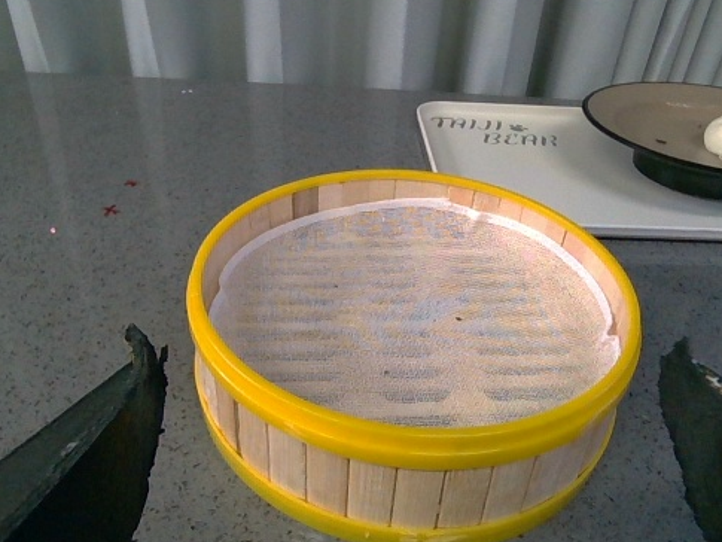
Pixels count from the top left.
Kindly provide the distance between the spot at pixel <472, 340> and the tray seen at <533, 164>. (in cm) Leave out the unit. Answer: 31.4
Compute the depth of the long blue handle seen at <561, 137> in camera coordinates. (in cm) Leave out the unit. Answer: not in this picture
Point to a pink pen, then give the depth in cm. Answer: pink pen not found
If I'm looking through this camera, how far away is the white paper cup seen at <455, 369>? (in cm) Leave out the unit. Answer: no white paper cup in view
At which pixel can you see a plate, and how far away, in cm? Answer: <652, 113>, 59.0 cm
